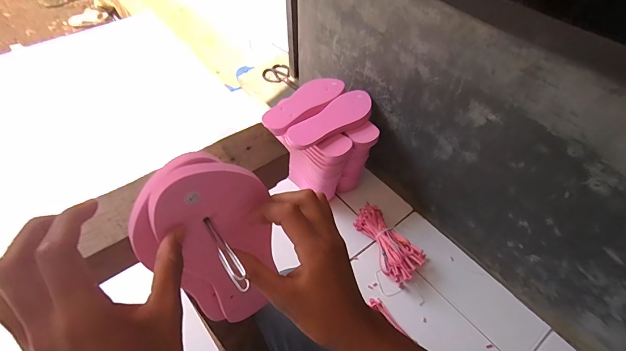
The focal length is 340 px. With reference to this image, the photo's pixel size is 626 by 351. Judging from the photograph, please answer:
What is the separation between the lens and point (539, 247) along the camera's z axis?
0.677 meters

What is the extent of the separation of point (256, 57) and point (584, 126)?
51.05 inches

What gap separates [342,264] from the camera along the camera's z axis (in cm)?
28.4

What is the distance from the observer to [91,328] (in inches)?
7.36

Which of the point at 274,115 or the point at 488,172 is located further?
the point at 274,115

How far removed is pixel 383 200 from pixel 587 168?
48.9cm

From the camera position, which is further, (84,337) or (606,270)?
(606,270)

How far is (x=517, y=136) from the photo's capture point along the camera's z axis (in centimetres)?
61.1

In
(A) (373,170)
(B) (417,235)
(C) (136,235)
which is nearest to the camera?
(C) (136,235)

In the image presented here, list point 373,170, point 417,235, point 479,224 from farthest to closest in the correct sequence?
point 373,170, point 417,235, point 479,224

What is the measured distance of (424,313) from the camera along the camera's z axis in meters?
0.770

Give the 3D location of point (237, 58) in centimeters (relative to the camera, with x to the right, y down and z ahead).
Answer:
(-34.8, -54.5, 157.9)

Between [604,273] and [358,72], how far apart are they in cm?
65.2

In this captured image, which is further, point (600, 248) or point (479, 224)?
point (479, 224)

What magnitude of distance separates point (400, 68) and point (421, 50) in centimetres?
7.5

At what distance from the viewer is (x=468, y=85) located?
2.104ft

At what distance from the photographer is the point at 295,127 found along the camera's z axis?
0.805 meters

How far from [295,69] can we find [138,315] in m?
1.067

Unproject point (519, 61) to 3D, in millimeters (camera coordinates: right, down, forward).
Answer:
(332, -183, 547)

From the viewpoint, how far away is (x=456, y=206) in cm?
81.5

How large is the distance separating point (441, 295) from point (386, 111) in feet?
1.514

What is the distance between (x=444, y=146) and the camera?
76.1 cm

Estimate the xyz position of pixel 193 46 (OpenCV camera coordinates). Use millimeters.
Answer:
(-597, -648, 1704)
